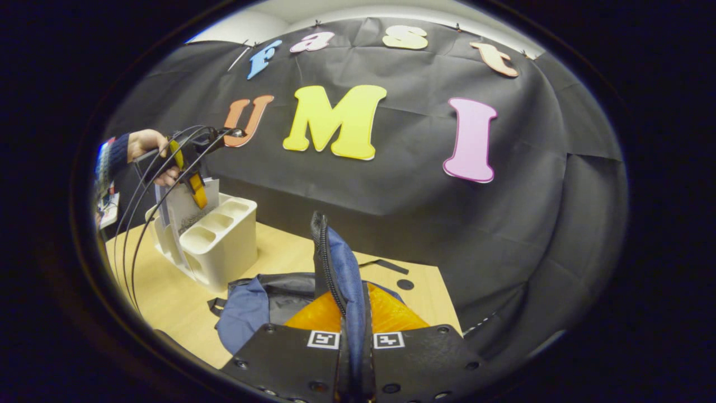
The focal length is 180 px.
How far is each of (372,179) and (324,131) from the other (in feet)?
0.841

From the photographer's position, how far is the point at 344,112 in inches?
20.28

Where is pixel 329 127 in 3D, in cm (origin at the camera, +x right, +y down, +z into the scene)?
(-8.2, -34.2, 54.2)

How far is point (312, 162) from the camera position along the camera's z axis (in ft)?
1.922

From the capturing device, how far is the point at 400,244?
589 millimetres

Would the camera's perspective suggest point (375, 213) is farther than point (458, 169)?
Yes

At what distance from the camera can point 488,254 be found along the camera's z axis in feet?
1.592

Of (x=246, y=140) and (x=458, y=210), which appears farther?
(x=246, y=140)

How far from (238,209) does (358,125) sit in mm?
456

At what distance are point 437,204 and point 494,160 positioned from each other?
241mm

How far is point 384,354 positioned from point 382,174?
52.4 centimetres

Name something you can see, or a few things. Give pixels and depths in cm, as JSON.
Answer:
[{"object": "bookshelf", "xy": [224, 246], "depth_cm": 31.0}, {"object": "blue schoolbag", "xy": [246, 308], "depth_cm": 27.9}]

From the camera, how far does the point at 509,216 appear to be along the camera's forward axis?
1.417 ft

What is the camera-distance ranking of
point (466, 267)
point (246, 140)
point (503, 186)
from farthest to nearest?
point (246, 140) → point (466, 267) → point (503, 186)

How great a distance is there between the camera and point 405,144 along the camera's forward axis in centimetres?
48.5

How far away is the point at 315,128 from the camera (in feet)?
1.829

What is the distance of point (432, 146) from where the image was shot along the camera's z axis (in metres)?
0.455

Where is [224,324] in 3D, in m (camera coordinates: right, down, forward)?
(-0.239, 0.221, 0.208)
